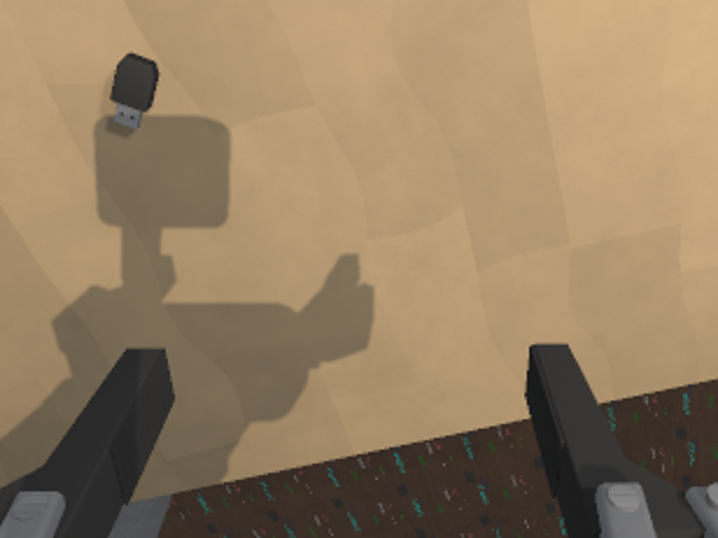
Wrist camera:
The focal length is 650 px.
Input: how far pixel (399, 112) from the USB stick located at (134, 89)
(in inches) Number only.
Output: 5.3
Input: Please tell me the depth of the USB stick located at (134, 89) as seen from the camera. (in inches) Number only.
Output: 12.9
Input: Under 24 in from the camera, pixel (502, 178)? Return a boolean.
Output: true
Input: What is the distance between the camera and pixel (399, 112) (inches)? Number only.
Output: 13.2
Input: What is the distance between the camera and pixel (8, 210) (inches)? Number only.
Output: 15.0
Input: For this image, determine the depth of pixel (325, 301). (in inches) Number only.
Output: 15.8
Input: Estimate the distance from the camera to pixel (660, 259). (in inches) Number only.
Output: 14.7
